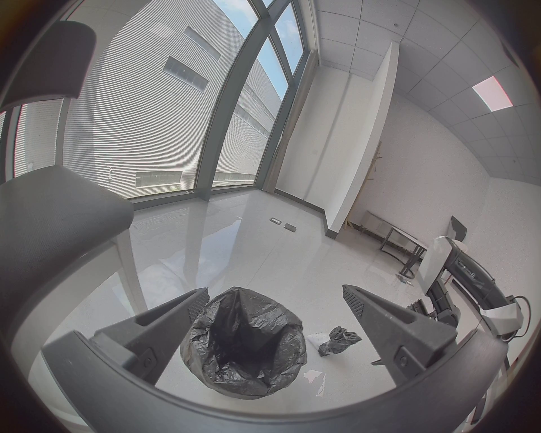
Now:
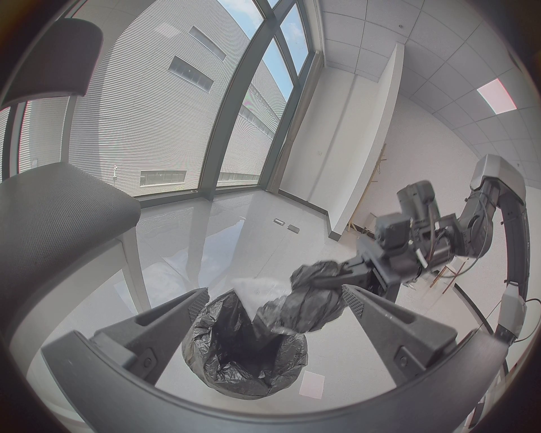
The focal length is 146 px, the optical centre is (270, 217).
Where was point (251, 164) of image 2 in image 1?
[247, 163]
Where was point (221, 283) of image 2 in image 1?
[219, 284]
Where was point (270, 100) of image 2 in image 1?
[265, 99]
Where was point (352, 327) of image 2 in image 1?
[352, 328]
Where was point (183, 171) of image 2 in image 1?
[178, 172]
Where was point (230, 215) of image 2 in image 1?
[226, 215]
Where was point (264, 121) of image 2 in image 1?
[259, 120]
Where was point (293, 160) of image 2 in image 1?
[289, 159]
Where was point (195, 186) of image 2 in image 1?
[191, 187]
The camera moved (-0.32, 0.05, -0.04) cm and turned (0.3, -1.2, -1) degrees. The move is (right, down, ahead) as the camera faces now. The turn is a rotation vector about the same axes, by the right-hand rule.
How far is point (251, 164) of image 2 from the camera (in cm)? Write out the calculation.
In image 1: (247, 163)
Lens distortion: small
With the camera's turn undone = (247, 163) rotated by (-0.3, 1.2, 1) degrees = (251, 164)
Parallax in x = 251 − 251 = 0 px, too small to triangulate
Depth ≈ 216.1 cm
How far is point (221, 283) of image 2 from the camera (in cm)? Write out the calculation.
In image 1: (219, 284)
Lens distortion: too large to triangulate
Depth ≈ 59.9 cm
